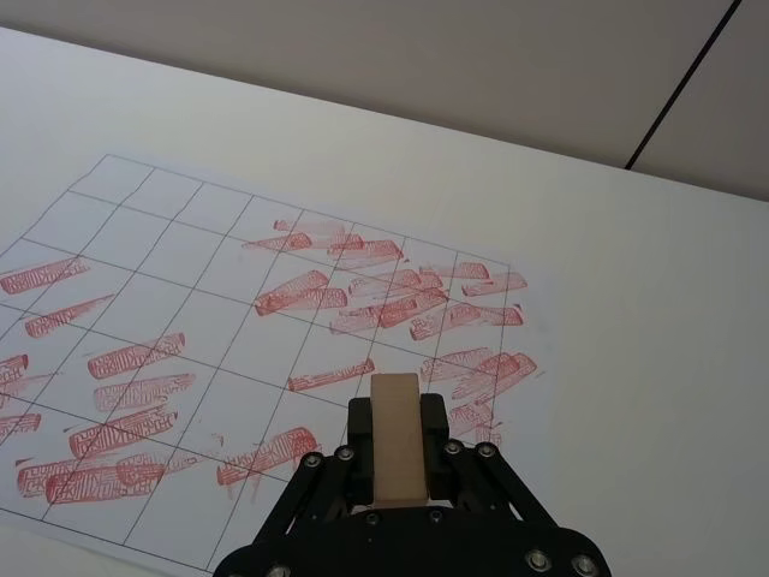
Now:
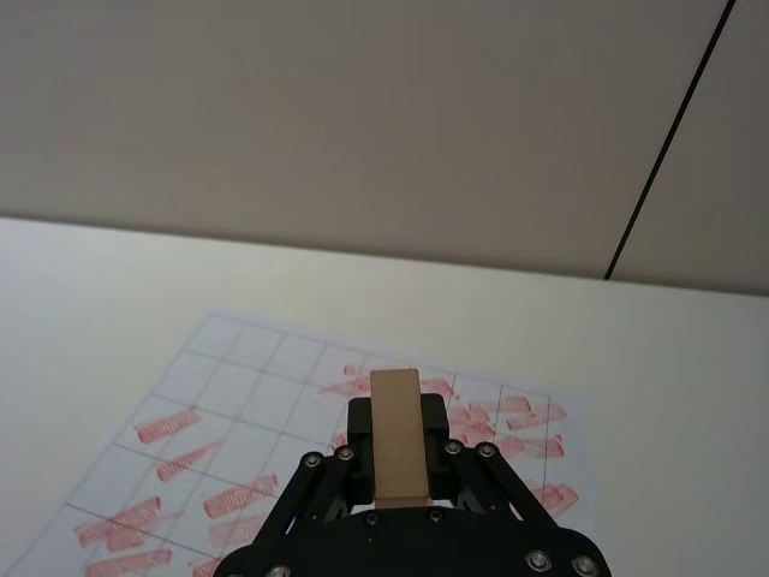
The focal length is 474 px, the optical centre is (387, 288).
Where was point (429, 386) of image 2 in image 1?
[375, 247]
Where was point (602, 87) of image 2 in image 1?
out of view
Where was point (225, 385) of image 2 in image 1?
[122, 233]
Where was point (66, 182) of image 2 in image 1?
out of view
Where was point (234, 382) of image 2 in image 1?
[135, 231]
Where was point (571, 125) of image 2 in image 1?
out of view
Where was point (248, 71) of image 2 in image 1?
out of view
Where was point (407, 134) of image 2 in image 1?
out of view
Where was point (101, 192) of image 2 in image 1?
out of view
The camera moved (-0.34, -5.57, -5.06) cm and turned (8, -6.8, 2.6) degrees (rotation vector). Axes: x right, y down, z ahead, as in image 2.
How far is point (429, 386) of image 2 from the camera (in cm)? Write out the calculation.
In image 1: (375, 247)
Lens distortion: small
Corrected for the turn = (375, 247) rotated by (-8, 6.8, -2.6) degrees = (431, 313)
Disparity in y = 313 - 386 = -73 px
Pixels from centre = 313 - 288 = 25 px
Depth = (focal length * move down - pixels from centre * move ahead) / disparity = (474 * (-5.57) - 25 * (-5.06)) / (-73) = (-2640.18 - (-126.5)) / (-73) = -2513.68 / (-73) = 34.4 cm
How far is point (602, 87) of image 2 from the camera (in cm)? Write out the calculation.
In image 1: out of view, so can't triangulate
Estimated depth ~ 32.2 cm
